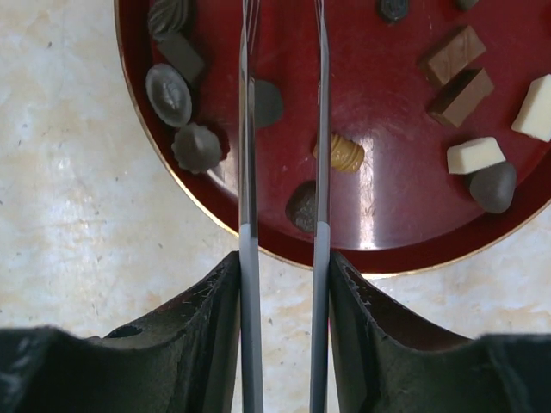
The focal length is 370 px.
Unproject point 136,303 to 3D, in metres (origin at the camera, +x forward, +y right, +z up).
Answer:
(0.280, -0.102, -0.072)

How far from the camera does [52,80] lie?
0.803 feet

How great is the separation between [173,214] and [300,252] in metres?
0.09

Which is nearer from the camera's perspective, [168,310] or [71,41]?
[168,310]

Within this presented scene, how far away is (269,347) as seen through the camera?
28.7cm

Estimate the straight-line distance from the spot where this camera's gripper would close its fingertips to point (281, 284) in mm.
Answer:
130

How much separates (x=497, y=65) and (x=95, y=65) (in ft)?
0.85

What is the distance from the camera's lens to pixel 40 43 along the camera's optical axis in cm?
24.0

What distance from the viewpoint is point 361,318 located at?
82 mm

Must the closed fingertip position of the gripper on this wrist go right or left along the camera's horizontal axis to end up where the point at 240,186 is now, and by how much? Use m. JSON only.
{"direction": "left", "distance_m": 0.018}

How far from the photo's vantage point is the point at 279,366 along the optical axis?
290 millimetres

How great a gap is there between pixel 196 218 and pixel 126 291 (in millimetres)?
77

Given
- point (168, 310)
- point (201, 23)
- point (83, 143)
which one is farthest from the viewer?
point (83, 143)

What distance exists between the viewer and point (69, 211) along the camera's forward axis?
0.27 meters

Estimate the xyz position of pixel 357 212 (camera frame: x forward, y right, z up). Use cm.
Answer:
(25.6, 5.7, -0.4)

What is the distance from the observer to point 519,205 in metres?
0.24

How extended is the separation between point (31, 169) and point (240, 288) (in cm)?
20.8

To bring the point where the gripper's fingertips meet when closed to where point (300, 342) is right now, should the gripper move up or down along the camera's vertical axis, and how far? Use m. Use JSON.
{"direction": "down", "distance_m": 0.084}

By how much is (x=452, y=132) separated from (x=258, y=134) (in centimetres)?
12.9

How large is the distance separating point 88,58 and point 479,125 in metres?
0.26

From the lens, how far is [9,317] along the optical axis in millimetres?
285

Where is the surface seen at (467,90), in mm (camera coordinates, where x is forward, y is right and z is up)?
(215, 114, 69)

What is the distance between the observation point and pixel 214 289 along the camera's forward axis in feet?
0.33

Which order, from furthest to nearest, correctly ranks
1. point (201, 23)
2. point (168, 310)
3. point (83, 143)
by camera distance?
1. point (83, 143)
2. point (201, 23)
3. point (168, 310)

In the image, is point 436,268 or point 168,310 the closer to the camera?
point 168,310

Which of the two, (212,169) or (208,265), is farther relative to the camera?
(208,265)

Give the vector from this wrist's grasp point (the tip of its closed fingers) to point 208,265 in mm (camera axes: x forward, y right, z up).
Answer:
(123, -52, -21)
